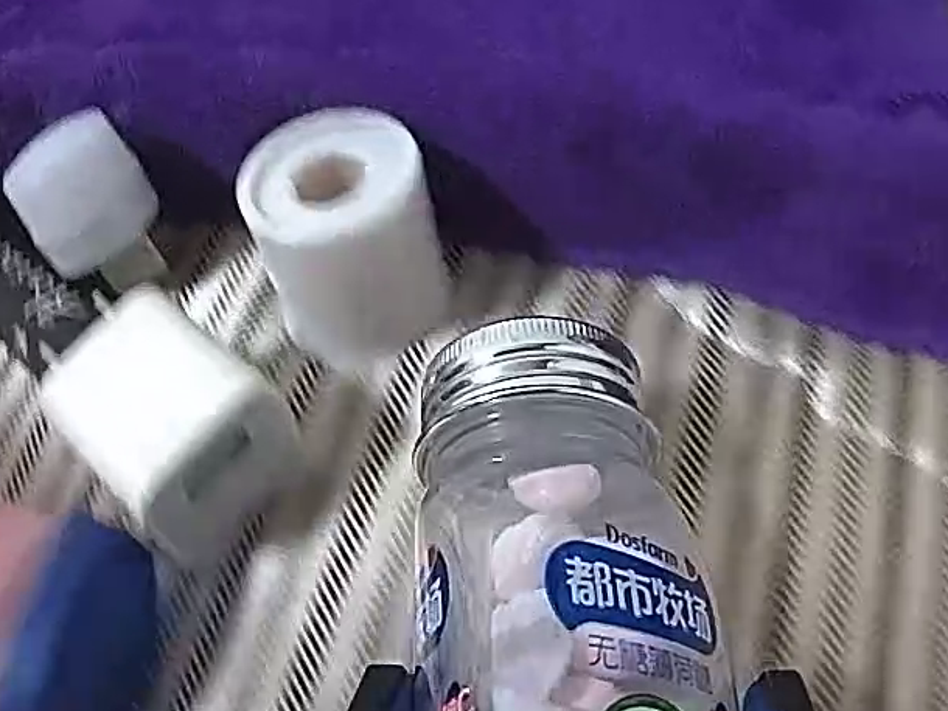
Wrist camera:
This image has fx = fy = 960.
**Facing the camera, which way do I nudge the white cap located at [76, 183] so it gets nearer the white tape roll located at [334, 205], my right or left?**
left

**Passing an item from the spot of the white cap located at [76, 183] to the spot of the white tape roll, which image direction does it move: left or right?**
right

